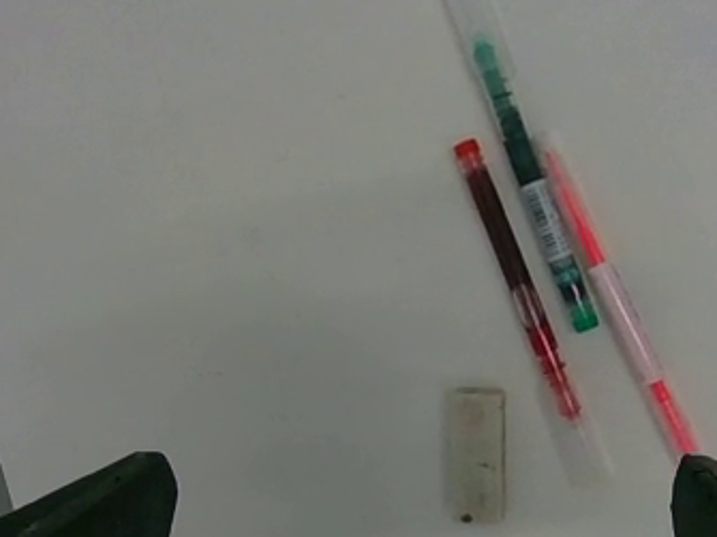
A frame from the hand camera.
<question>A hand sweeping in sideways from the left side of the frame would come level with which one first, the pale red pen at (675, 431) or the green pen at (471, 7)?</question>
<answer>The green pen</answer>
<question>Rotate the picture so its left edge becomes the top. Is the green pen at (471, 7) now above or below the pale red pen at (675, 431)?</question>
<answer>Above</answer>
